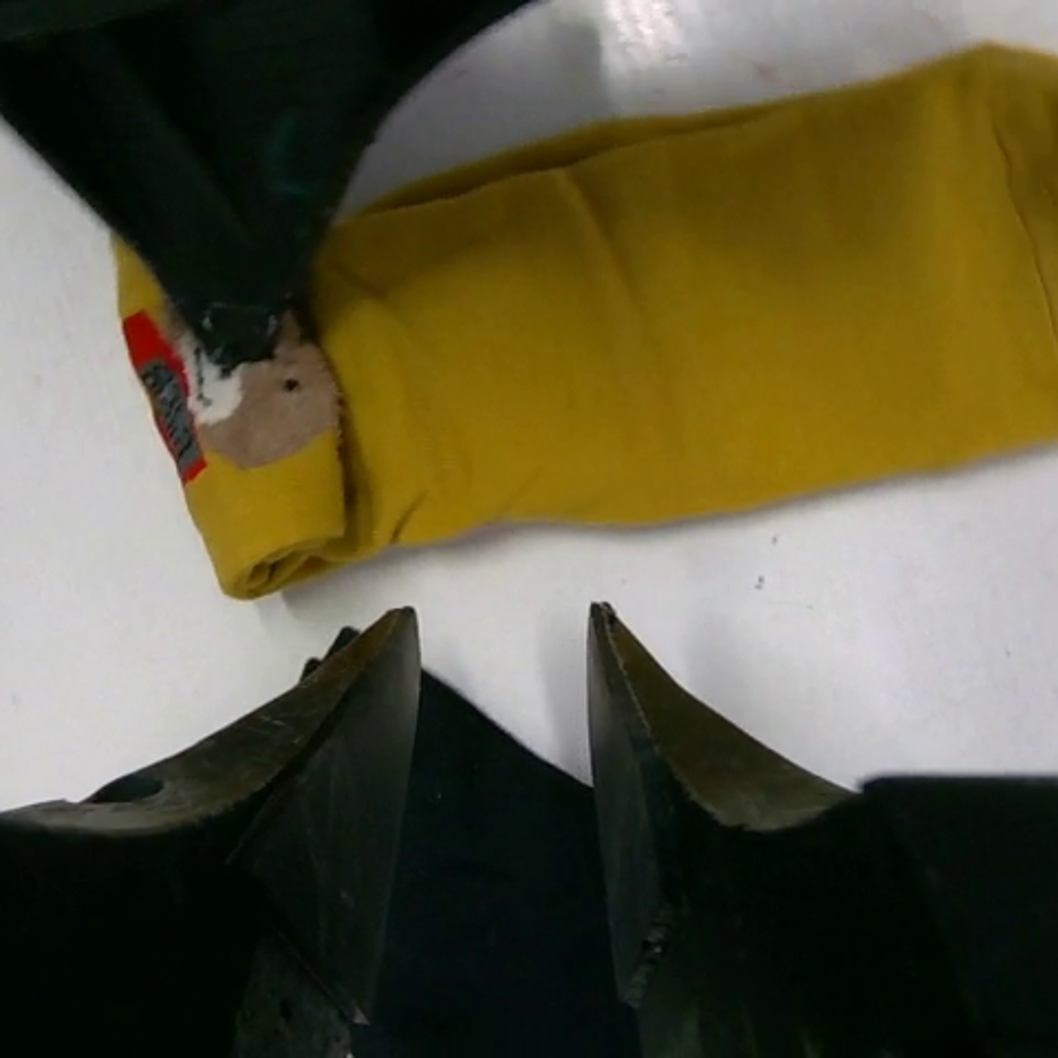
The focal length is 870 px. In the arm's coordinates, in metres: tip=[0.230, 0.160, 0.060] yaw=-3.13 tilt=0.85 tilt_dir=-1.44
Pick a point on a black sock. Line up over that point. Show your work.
Black sock: at (490, 849)
Going straight down, the gripper lands at: (538, 596)
Gap right in the picture ≈ -0.010 m
Gap up in the picture ≈ -0.057 m
Picture right, in the arm's axes = (cos(yaw), sin(yaw)) = (cos(-3.13), sin(-3.13)) = (-1.000, -0.012)
Picture up, in the arm's axes = (-sin(yaw), cos(yaw)) = (0.012, -1.000)
Move = gap right · picture right + gap up · picture up = -0.010 · (-1.000, -0.012) + (-0.057) · (0.012, -1.000) = (0.009, 0.057) m
Goal = tip + move = (0.230, 0.160) + (0.009, 0.057) = (0.239, 0.217) m
Length of the move = √(0.009² + 0.057²) = 0.058 m
Already lined up (within 0.02 m)? 0.058 ≥ 0.02, so no
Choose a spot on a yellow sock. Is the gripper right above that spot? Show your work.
Yellow sock: at (735, 307)
Going straight down, the gripper lands at: (538, 596)
Gap right in the picture ≈ 0.043 m
Gap up in the picture ≈ 0.063 m
Picture right, in the arm's axes = (cos(yaw), sin(yaw)) = (cos(-3.13), sin(-3.13)) = (-1.000, -0.012)
Picture up, in the arm's axes = (-sin(yaw), cos(yaw)) = (0.012, -1.000)
Move = gap right · picture right + gap up · picture up = 0.043 · (-1.000, -0.012) + 0.063 · (0.012, -1.000) = (-0.042, -0.064) m
Goal = tip + move = (0.230, 0.160) + (-0.042, -0.064) = (0.188, 0.096) m
Length of the move = √((-0.042)² + (-0.064)²) = 0.077 m
Lined up (within 0.02 m)? 0.077 ≥ 0.02, so no
